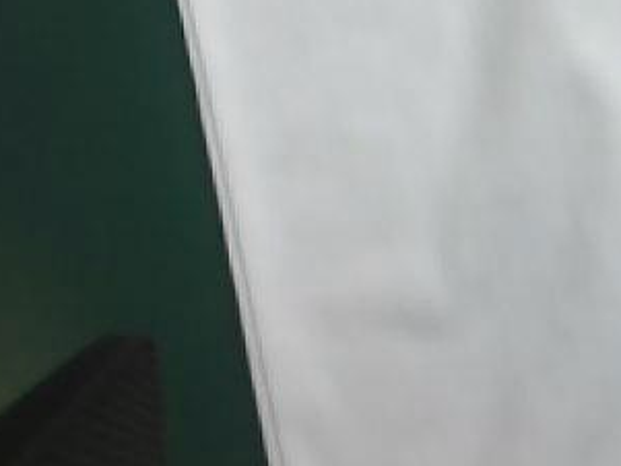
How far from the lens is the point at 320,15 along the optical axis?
9.91 inches

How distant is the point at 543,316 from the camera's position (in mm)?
245

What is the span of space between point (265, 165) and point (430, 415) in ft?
0.234

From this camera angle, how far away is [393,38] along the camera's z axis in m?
0.250

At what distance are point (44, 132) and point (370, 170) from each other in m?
0.078

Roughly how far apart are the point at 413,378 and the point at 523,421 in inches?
1.09

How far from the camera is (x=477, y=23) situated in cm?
24.9

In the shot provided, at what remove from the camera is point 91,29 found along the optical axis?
0.253 m

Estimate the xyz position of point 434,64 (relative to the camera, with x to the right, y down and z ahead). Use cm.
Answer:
(3.0, -4.2, 24.9)

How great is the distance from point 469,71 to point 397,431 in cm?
8.9

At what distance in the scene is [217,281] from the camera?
0.249m

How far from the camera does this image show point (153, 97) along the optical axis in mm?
252

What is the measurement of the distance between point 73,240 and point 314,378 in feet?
0.215

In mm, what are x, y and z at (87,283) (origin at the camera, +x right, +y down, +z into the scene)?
(-51, 11, 250)

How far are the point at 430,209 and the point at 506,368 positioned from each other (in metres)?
0.042

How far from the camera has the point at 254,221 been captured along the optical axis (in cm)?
24.9

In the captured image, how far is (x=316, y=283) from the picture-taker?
24.8 centimetres

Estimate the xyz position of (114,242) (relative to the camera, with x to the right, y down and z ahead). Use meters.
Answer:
(-0.046, 0.002, 0.250)
